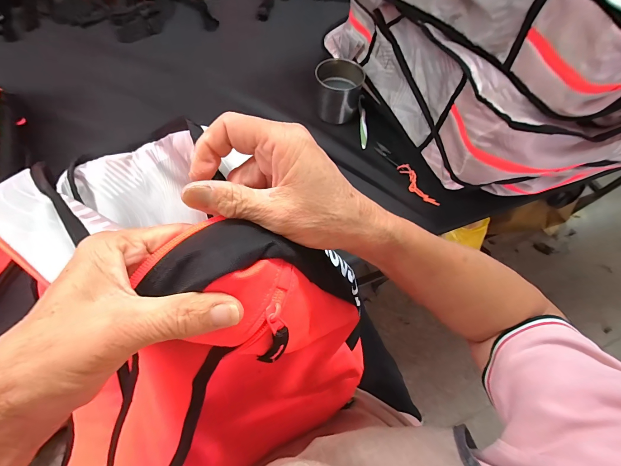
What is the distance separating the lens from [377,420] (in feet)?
1.329

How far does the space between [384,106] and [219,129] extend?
1.755 ft

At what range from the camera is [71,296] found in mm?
139

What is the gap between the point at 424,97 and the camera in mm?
500

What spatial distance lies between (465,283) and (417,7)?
0.450 meters

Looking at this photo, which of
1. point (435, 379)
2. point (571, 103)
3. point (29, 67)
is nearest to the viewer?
point (571, 103)

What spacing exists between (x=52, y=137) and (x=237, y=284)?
663 mm

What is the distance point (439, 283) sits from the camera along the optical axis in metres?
0.247

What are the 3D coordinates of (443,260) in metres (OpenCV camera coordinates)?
(0.109, 0.022, 0.236)

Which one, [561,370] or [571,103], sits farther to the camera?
[571,103]

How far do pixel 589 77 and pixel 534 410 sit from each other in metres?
0.346

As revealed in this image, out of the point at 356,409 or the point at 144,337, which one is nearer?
the point at 144,337

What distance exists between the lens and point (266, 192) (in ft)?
0.593

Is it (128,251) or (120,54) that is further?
(120,54)

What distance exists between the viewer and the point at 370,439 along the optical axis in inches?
11.25

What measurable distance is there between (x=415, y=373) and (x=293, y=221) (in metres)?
1.191

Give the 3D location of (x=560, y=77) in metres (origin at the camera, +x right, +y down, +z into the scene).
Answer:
(0.286, -0.178, 0.330)

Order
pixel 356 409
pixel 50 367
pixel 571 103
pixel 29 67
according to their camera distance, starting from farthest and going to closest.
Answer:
pixel 29 67, pixel 356 409, pixel 571 103, pixel 50 367

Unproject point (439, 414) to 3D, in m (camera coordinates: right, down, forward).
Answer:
(0.481, 0.677, 1.076)

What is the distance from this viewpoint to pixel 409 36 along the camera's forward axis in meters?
0.521

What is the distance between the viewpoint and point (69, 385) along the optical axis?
5.12 inches

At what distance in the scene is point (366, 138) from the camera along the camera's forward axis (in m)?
0.625

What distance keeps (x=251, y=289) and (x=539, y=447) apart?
8.46 inches
